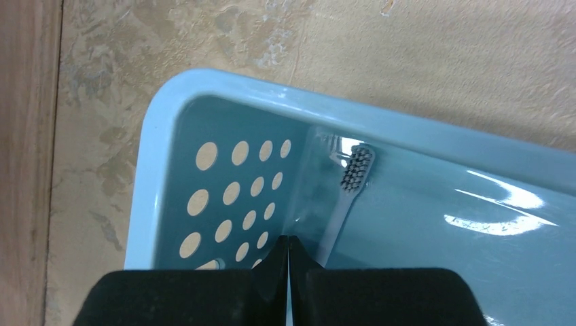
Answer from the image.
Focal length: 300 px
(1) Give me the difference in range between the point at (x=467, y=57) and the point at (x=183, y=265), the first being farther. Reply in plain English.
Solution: Something like 2.1 cm.
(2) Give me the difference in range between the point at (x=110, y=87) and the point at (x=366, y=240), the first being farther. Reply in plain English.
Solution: Something like 6.5 cm.
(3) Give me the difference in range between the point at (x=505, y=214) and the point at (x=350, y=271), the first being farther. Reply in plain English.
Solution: Something like 7.8 cm.
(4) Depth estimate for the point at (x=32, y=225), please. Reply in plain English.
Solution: About 24.6 cm.
